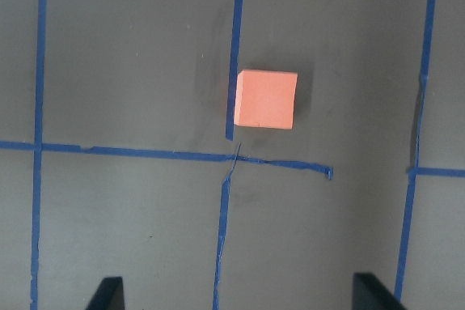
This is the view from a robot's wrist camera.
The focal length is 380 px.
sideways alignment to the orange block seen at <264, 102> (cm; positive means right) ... 5
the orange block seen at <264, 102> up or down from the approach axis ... up
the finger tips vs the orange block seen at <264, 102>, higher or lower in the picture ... lower
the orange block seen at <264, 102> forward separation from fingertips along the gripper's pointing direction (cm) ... 27
